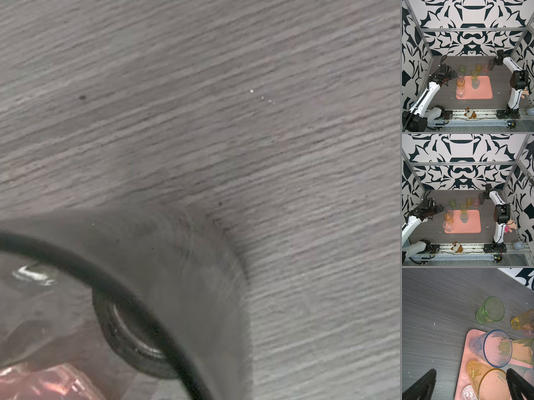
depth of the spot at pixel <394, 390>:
8.3 in.
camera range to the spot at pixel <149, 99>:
8.7 in.
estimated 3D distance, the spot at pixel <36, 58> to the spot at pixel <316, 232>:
5.3 in.
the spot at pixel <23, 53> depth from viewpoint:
9.0 in.
